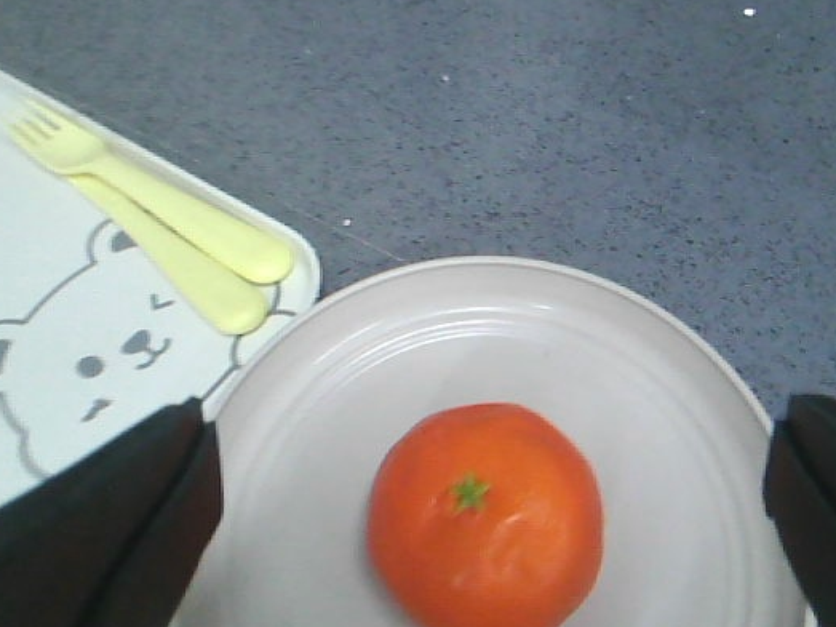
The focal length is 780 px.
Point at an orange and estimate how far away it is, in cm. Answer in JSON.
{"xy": [483, 506], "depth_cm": 21.0}
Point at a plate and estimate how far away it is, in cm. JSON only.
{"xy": [697, 602], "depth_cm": 24.5}
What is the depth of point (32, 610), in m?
0.068
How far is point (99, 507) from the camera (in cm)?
7.8
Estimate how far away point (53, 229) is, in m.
0.338
